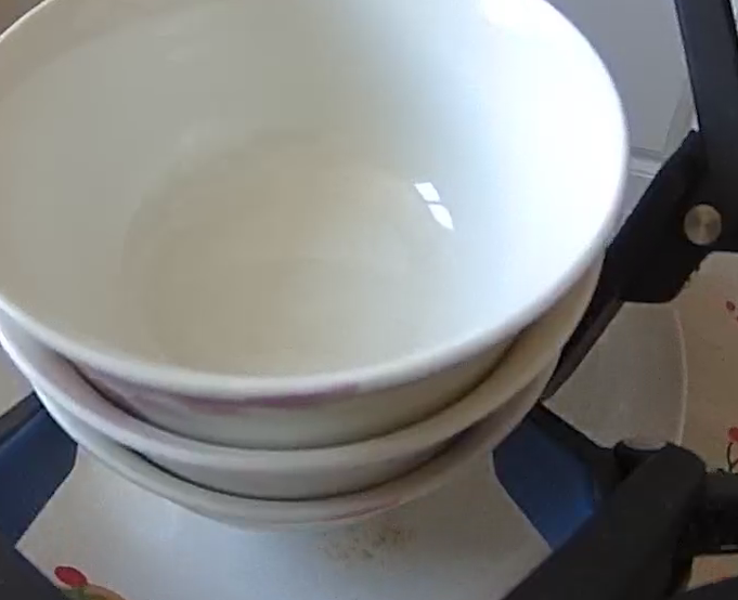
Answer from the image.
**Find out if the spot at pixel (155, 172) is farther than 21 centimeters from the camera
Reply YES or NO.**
NO.

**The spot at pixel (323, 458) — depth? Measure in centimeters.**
10.1

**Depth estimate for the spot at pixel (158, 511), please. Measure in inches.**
7.6

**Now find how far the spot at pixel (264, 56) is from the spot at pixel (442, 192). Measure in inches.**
1.8

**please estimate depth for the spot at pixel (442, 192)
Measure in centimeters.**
15.6

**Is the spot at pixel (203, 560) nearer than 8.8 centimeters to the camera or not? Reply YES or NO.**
NO.

